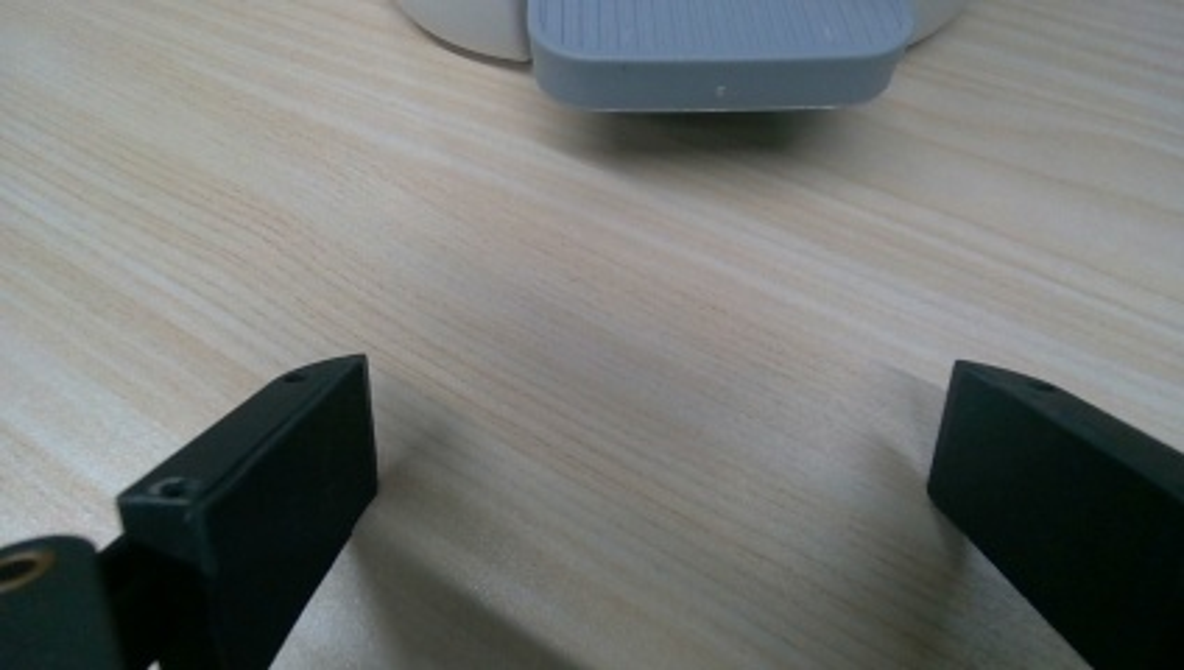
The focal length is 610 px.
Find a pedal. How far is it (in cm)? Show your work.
Location: (719, 48)
Edge pixels: (534, 55), (900, 55)
Size in pixels = 900 - 534 = 366 px
Real size ≈ 6.1 cm
Depth = focal length * real size / size in pixels = 610 * 6.1 / 366 = 10.2 cm
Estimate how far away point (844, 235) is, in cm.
12.3
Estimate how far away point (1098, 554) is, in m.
0.06
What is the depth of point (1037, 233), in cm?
12.4
